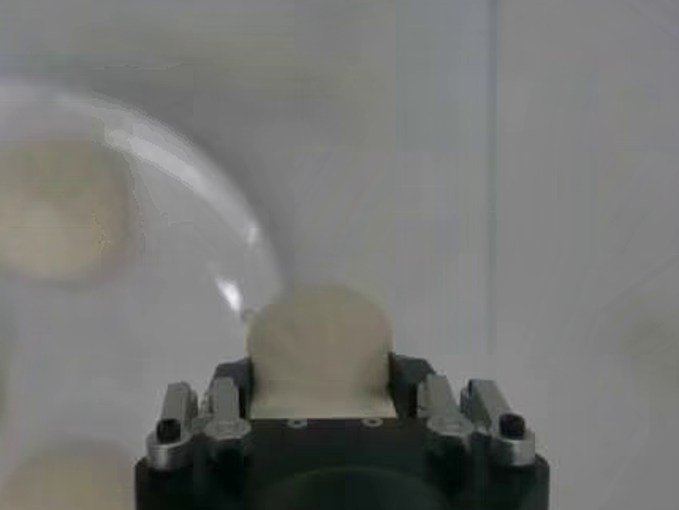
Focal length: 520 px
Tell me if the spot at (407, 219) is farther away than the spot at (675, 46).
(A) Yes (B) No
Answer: (B)
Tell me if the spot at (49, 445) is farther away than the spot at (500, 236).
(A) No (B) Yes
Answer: (A)
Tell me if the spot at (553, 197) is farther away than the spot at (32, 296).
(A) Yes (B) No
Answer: (A)
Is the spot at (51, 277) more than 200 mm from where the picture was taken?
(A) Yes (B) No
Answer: (A)
